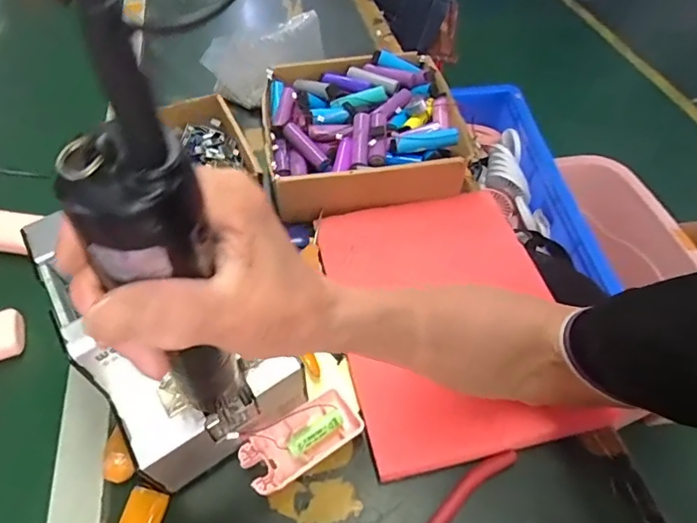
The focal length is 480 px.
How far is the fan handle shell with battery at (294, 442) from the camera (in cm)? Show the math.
Opposite edges: (252, 488), (360, 417)
Physical size ≈ 10.3 cm
Size in pixels = √((360 - 252)² + (488 - 417)²) = 129 px
Distance = focal length · physical size / size in pixels = 480 · 10.3 / 129 = 38.3 cm
